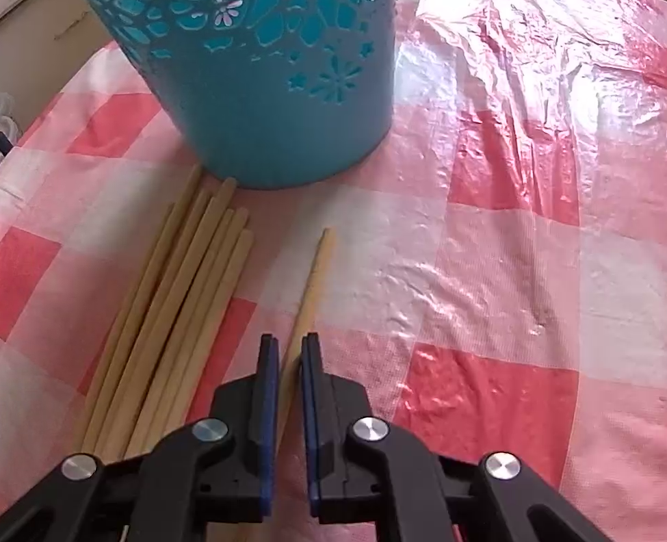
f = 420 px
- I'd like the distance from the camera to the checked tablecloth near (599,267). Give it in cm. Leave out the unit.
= 13.0
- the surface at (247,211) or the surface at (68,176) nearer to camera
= surface at (247,211)
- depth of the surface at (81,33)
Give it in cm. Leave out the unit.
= 97.0
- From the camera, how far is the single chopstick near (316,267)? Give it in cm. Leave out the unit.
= 14.9
